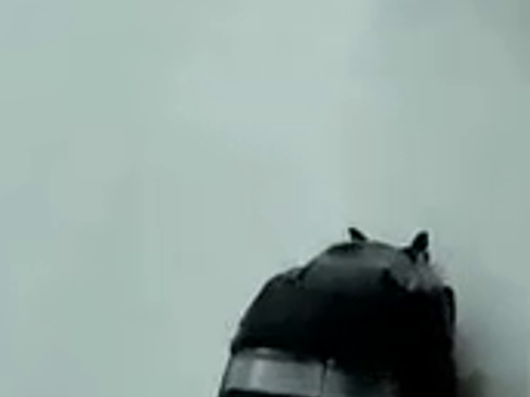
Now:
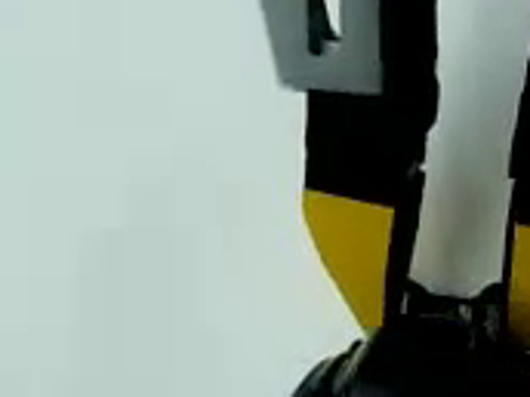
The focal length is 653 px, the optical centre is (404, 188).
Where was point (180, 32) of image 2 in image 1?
[175, 37]
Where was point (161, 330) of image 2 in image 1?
[153, 284]
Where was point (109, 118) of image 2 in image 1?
[112, 107]
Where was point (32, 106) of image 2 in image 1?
[42, 94]
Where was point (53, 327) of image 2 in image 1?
[59, 281]
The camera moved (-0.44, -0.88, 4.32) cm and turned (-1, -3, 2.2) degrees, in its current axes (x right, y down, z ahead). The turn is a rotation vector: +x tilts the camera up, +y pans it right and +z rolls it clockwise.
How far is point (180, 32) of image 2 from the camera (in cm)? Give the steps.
Same point in image 1: (175, 37)
Lens distortion: too large to triangulate
Depth by eye ≈ 23.8 cm
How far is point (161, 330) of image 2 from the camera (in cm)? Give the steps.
Same point in image 1: (153, 284)
Lens distortion: too large to triangulate
Depth by eye ≈ 18.3 cm
